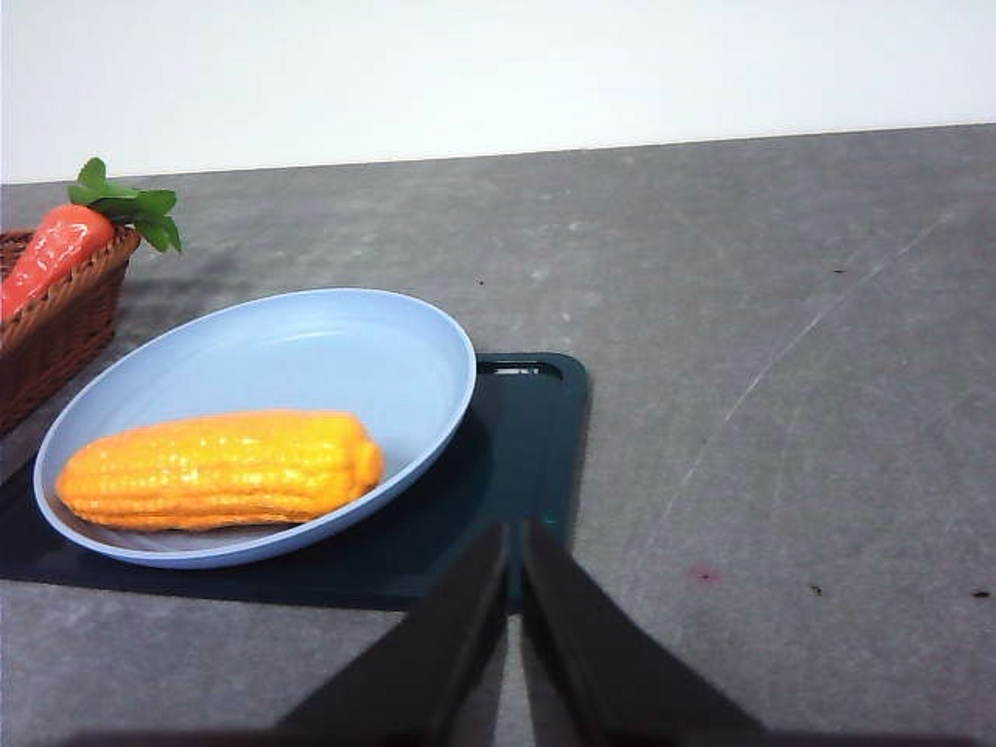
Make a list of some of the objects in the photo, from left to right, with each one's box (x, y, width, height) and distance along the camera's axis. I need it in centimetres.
- black tray: [0, 353, 588, 257]; 31.7 cm
- brown wicker basket: [0, 227, 140, 209]; 40.0 cm
- red carrot: [0, 159, 181, 162]; 42.4 cm
- light blue plate: [34, 289, 442, 279]; 38.0 cm
- yellow corn cob: [56, 409, 327, 122]; 26.4 cm

